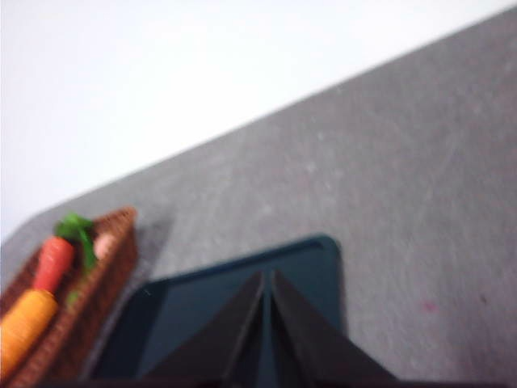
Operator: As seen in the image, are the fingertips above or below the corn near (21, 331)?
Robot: Above
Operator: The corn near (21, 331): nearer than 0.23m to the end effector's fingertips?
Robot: No
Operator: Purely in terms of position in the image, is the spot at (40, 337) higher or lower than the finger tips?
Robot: Lower
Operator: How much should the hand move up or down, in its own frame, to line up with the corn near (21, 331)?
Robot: Down: 0.235m
